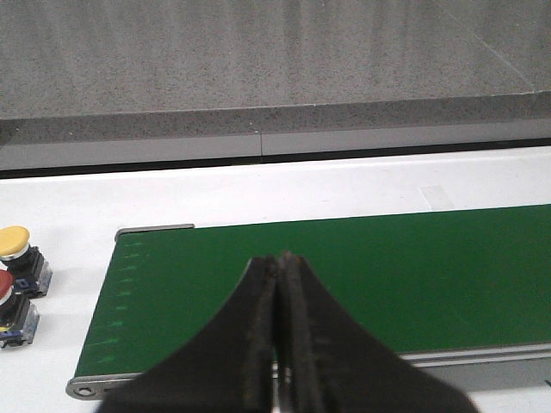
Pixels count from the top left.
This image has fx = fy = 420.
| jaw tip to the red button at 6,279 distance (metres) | 0.36 |
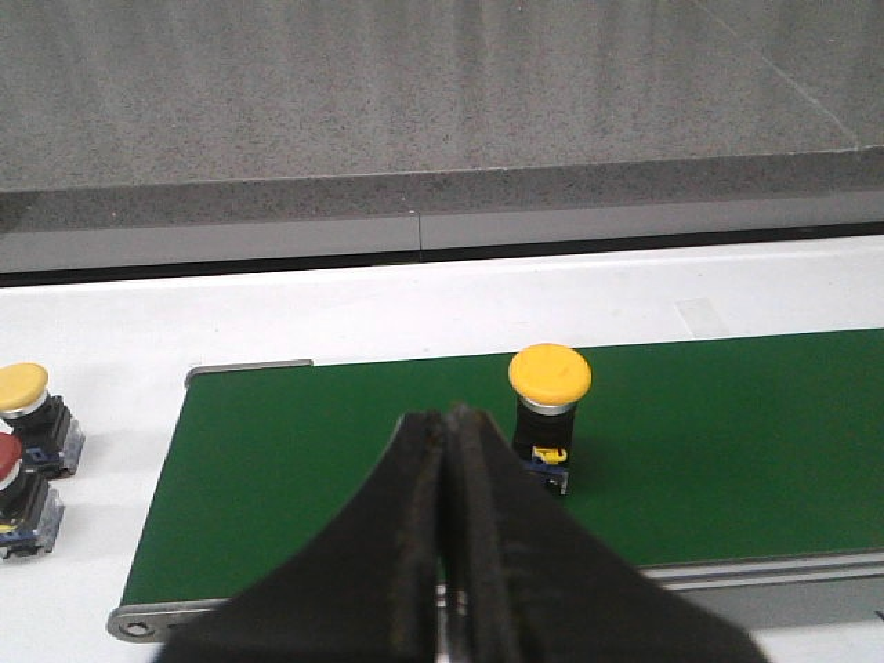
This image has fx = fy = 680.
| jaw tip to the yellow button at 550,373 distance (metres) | 0.22 |
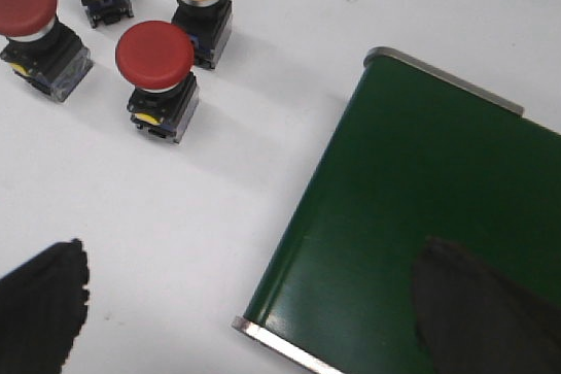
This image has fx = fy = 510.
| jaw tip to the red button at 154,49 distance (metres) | 0.16 |
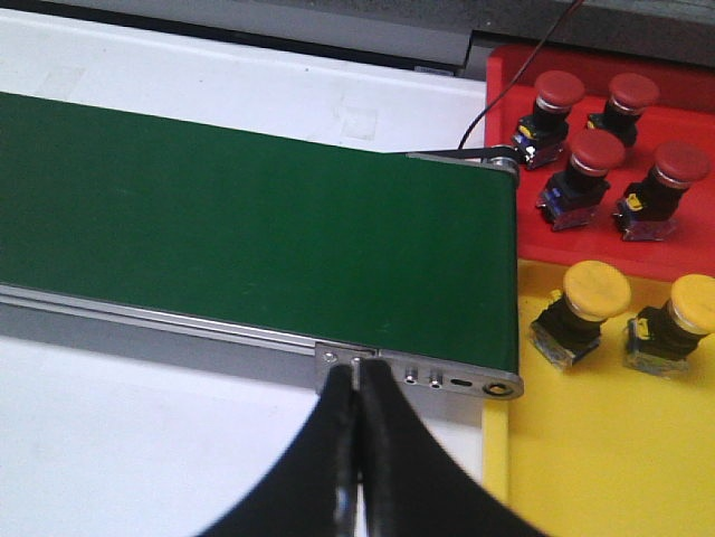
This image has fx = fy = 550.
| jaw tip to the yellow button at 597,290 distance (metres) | 0.24 |
